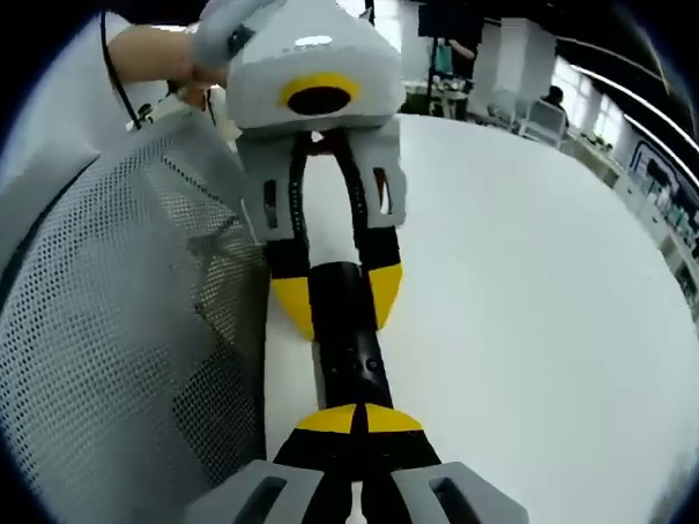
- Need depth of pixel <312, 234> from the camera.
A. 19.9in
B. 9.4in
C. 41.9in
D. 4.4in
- B.
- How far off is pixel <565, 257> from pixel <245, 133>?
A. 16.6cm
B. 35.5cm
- B.
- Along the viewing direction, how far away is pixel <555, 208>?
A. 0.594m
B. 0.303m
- B.
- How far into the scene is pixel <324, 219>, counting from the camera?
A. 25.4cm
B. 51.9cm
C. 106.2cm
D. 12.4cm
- A.
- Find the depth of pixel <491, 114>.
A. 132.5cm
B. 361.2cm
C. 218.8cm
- C.
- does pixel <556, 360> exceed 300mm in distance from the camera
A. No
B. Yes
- A.
